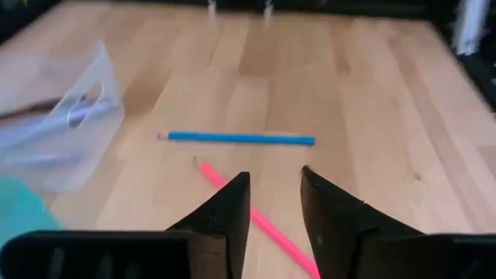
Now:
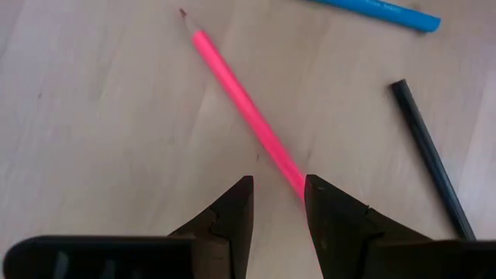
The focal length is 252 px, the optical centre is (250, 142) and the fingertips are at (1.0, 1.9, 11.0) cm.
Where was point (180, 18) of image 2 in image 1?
[194, 160]
